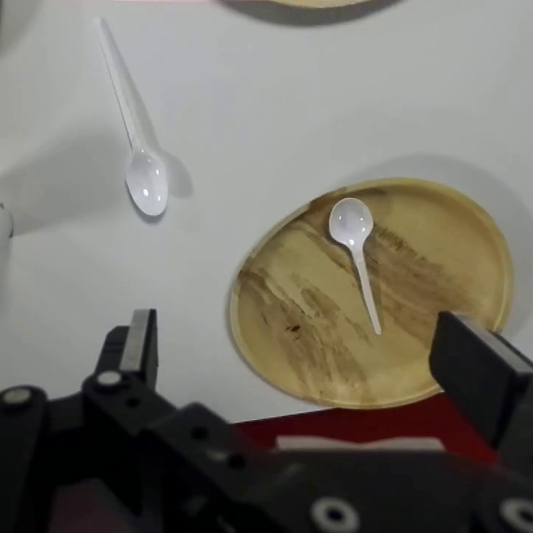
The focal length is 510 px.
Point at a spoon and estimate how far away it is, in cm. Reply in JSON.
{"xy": [349, 219], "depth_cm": 44.2}
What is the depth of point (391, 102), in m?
0.410
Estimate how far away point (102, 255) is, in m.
0.499
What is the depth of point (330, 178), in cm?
44.4
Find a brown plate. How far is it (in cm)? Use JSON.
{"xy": [309, 345], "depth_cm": 52.5}
